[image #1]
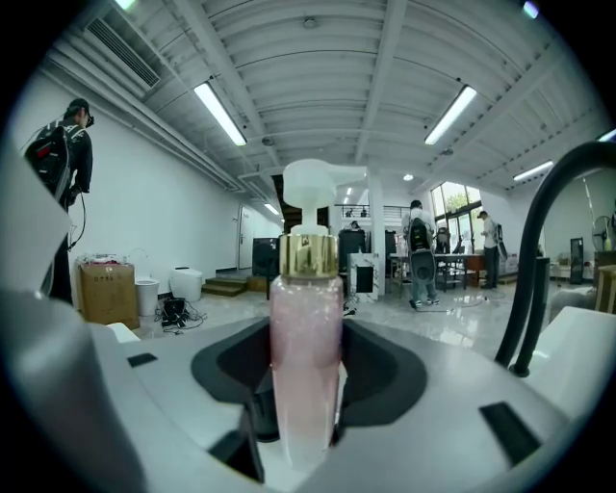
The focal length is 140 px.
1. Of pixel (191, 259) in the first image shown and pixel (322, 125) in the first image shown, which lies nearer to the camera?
pixel (322, 125) in the first image shown
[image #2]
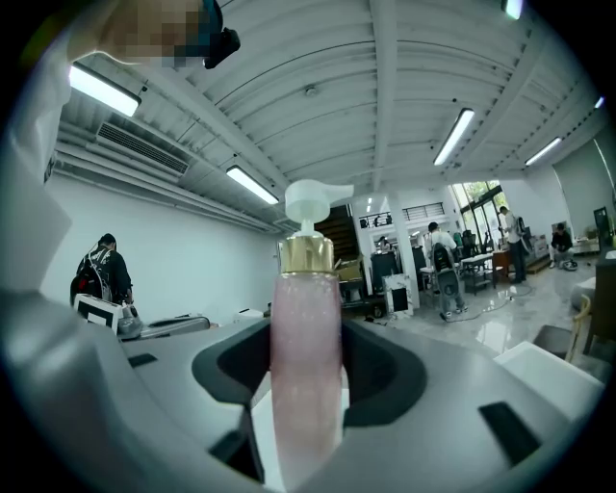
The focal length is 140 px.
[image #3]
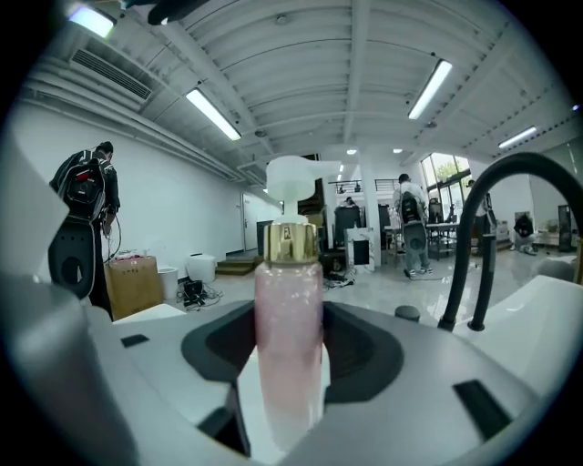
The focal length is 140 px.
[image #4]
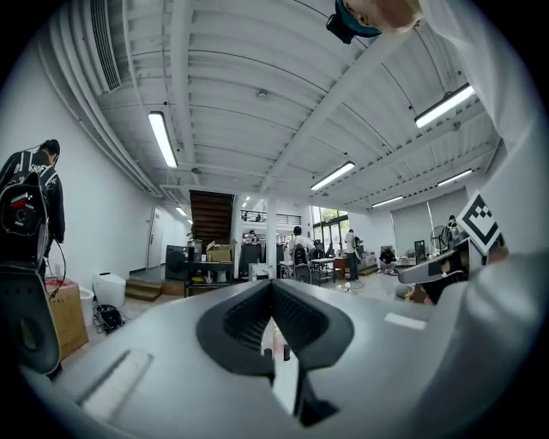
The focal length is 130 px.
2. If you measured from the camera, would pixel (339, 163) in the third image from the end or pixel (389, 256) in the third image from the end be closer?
pixel (339, 163) in the third image from the end
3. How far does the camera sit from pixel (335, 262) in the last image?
4.36 m
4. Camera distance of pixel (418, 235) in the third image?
1.59 m
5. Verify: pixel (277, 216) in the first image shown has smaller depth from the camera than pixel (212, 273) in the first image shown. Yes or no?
no
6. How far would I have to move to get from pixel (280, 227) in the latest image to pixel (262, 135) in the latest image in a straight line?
4.42 m
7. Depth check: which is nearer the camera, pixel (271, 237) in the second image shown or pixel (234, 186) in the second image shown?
pixel (234, 186) in the second image shown
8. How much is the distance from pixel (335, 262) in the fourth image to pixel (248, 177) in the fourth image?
4.20 m
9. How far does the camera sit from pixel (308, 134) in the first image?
2.24 m
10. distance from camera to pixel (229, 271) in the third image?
2.81 m
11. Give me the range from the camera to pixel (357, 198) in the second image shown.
3.27 m
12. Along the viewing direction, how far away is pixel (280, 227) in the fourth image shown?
5.89 m
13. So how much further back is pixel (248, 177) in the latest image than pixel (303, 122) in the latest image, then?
1.53 m
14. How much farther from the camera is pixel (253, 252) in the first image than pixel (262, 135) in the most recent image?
1.33 m
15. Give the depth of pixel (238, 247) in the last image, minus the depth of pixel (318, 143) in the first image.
1.00 m
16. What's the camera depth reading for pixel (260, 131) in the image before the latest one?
1.98 m
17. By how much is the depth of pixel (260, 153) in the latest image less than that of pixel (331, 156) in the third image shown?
1.08 m
